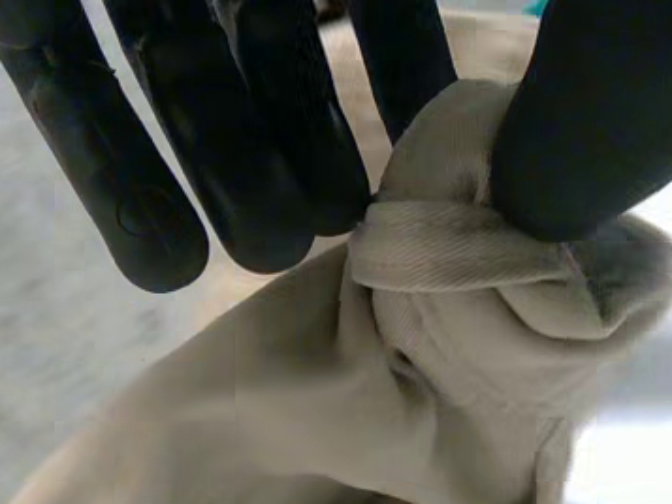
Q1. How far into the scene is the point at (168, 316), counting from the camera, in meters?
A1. 0.781 m

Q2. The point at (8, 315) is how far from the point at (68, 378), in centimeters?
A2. 8.2 cm

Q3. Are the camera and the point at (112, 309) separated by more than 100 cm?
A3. No

